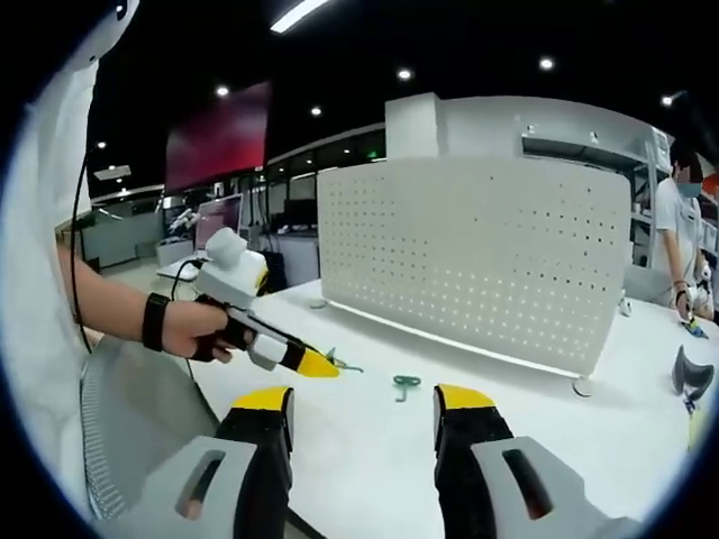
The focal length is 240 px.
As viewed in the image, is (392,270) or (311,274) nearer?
(392,270)

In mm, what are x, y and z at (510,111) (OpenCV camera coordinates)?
(1735, -1964, 1868)

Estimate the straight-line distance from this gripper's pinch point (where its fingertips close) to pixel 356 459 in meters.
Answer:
0.183

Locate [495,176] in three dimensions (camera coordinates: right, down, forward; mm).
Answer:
(224, -172, 330)

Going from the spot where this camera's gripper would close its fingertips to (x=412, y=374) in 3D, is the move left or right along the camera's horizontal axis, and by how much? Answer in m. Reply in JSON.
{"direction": "right", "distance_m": 0.074}

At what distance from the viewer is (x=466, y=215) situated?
0.384 meters

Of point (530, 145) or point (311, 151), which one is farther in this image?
point (311, 151)

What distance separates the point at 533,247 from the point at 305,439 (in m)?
0.445

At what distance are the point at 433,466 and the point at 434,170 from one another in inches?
18.42

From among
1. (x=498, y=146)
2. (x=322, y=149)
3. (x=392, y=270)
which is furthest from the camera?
(x=322, y=149)

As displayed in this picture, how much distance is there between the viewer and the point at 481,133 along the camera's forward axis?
7.171 feet

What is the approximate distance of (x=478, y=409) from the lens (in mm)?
72

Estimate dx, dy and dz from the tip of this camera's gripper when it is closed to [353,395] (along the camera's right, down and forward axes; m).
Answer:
(-0.026, 0.124, 0.204)

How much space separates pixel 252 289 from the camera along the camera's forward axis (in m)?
0.231

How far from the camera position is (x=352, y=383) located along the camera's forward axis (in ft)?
1.185

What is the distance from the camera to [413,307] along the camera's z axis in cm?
50.3

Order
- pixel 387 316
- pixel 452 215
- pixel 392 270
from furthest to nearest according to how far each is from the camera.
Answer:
1. pixel 387 316
2. pixel 392 270
3. pixel 452 215

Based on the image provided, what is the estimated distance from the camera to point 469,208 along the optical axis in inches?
14.87

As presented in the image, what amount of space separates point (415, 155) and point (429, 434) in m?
2.872

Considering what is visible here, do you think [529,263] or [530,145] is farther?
[530,145]

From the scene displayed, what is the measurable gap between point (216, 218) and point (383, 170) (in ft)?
2.513

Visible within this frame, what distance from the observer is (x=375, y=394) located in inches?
13.18

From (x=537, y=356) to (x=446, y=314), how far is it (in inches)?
8.26

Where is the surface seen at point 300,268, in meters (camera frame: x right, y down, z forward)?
(-0.688, -0.102, 2.550)

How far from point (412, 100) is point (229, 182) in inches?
104.36

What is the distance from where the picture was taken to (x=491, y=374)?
35.4 centimetres

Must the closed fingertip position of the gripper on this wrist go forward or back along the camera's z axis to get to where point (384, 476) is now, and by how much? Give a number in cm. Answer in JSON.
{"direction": "forward", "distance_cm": 6.6}
